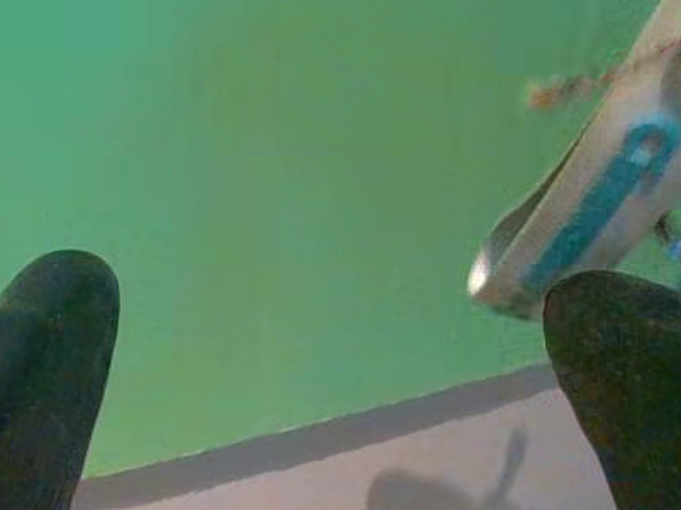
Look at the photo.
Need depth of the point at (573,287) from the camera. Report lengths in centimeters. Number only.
10.5
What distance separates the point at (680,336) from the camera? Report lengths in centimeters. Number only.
8.3
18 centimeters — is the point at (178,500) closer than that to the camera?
no
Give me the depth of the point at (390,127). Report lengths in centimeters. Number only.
26.1
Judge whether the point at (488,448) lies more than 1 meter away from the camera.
no
